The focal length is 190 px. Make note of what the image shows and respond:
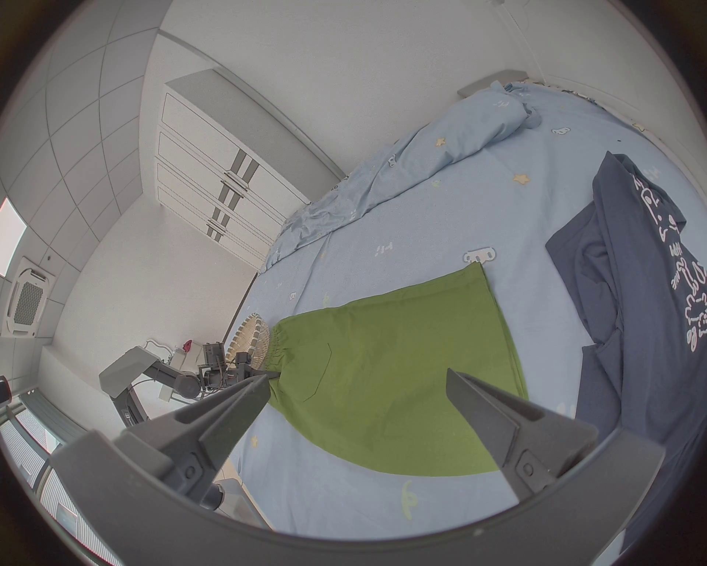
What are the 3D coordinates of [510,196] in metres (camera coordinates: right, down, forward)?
(0.292, -0.162, 0.269)

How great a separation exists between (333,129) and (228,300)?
3.17 meters

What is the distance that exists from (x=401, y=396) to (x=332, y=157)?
1.80 metres

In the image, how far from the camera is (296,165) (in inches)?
51.31

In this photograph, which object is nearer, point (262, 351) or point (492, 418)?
point (492, 418)

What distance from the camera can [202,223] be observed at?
184.3 centimetres

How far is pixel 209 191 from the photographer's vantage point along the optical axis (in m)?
1.40

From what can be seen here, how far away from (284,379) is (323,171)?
1.64m

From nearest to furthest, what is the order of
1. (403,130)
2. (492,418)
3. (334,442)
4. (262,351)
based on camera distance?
(492,418)
(334,442)
(262,351)
(403,130)

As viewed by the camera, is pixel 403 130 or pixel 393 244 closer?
pixel 393 244

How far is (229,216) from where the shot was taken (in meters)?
1.66

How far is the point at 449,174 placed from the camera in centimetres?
43.3

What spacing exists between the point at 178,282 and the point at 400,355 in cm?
370.0

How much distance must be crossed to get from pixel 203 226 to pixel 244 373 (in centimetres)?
234.1

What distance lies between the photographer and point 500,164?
32.0 centimetres

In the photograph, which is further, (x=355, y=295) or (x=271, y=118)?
(x=271, y=118)

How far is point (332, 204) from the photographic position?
759 mm

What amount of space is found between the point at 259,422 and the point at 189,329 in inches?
127.13

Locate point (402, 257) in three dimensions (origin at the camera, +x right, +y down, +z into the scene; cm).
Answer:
(10.6, -5.7, 39.3)

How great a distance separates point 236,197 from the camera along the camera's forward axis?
1.43m

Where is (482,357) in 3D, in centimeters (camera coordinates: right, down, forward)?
(15.3, 8.6, 19.0)

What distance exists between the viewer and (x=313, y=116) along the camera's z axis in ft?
3.92

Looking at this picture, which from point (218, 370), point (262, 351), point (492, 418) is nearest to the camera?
point (492, 418)
